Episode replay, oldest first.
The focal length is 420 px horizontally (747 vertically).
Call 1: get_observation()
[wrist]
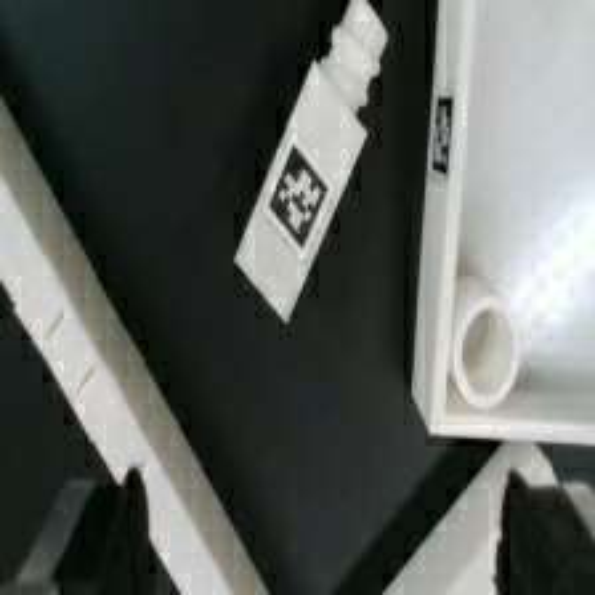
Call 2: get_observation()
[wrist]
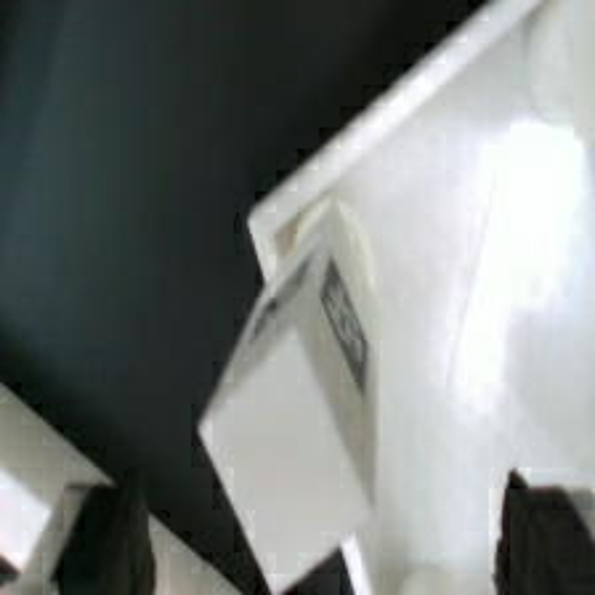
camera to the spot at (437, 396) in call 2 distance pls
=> 0.203 m.
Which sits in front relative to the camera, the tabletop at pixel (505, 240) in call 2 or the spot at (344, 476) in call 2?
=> The spot at (344, 476) in call 2.
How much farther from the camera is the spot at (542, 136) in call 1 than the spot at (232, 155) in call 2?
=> 0.032 m.
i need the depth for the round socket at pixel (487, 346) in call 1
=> 0.226 m.
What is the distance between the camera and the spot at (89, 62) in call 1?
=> 0.210 m.
